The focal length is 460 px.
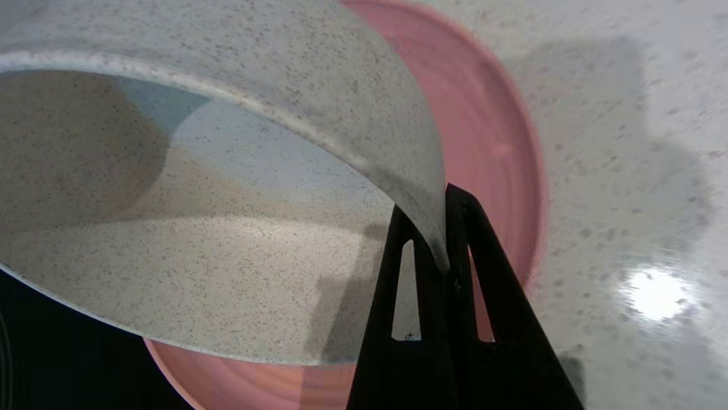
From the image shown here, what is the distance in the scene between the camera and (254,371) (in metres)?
0.22

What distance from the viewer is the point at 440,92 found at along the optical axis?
0.21 metres

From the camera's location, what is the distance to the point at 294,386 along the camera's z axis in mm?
210

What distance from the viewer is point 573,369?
17.4 cm

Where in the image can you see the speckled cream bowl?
(187, 209)

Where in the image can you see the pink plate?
(496,138)

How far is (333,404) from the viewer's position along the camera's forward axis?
199 millimetres

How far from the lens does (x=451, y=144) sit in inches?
8.23
